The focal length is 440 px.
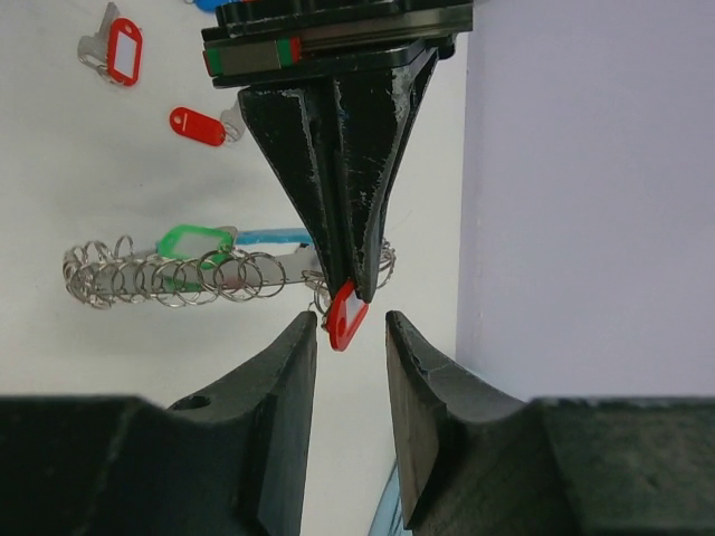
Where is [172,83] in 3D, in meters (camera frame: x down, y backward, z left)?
(-0.146, -0.339, 0.145)

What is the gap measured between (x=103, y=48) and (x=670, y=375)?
0.671m

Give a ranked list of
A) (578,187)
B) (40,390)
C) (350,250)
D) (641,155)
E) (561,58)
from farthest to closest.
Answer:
(561,58), (578,187), (641,155), (40,390), (350,250)

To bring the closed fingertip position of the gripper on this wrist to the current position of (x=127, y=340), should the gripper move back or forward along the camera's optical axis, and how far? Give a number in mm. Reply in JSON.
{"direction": "forward", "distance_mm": 160}

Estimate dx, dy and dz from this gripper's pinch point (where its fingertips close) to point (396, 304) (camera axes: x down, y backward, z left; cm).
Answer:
(2.8, -41.9, -5.2)

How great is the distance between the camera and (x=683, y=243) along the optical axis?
0.541 metres

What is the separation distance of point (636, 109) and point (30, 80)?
680mm

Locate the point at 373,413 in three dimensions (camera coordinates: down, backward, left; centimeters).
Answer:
(17.4, -52.4, -2.0)

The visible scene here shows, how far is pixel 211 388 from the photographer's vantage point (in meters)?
0.084

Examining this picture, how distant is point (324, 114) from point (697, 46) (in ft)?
2.188

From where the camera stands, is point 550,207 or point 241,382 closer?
point 241,382

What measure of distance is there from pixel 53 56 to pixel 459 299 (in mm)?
589

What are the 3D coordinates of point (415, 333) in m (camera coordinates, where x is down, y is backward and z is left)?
(0.018, -0.121, -0.016)

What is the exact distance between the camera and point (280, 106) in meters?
0.129

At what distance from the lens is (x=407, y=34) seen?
0.378 feet

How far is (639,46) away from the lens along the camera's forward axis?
603mm

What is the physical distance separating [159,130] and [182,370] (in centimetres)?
18.6

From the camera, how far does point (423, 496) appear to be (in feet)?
0.231

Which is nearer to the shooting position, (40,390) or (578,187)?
(40,390)

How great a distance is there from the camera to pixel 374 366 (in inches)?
20.81

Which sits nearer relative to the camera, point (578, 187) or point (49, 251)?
point (49, 251)

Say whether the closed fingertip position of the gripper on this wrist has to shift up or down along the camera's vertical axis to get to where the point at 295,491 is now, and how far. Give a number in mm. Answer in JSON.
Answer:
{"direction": "down", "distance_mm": 29}

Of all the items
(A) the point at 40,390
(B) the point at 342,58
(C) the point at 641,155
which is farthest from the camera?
(C) the point at 641,155

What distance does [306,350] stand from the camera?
0.110 metres

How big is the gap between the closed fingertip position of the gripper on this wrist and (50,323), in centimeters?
22.9

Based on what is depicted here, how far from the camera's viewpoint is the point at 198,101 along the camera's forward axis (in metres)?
0.356

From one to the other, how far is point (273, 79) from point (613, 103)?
2.131ft
